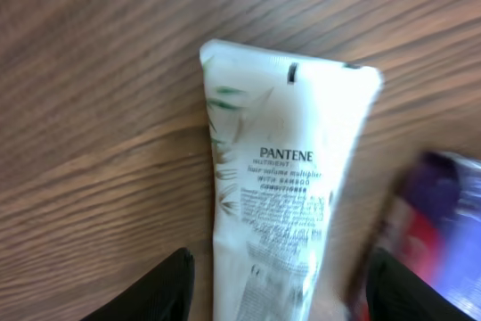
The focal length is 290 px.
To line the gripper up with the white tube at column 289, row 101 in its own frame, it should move 6 millimeters to the right and 43 millimeters up.
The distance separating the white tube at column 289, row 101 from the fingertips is 61 millimeters.
